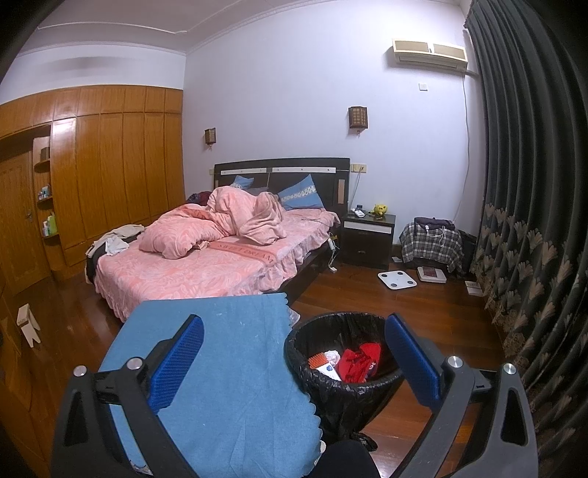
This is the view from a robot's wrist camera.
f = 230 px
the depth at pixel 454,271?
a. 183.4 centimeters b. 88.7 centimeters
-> a.
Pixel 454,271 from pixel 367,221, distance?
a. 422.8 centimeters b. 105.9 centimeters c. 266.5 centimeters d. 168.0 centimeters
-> b.
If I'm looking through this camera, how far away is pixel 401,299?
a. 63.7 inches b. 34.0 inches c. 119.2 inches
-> a.
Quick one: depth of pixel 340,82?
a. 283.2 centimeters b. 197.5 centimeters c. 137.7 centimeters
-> b.
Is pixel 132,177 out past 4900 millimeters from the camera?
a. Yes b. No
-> b.
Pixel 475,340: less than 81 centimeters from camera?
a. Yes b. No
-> b.
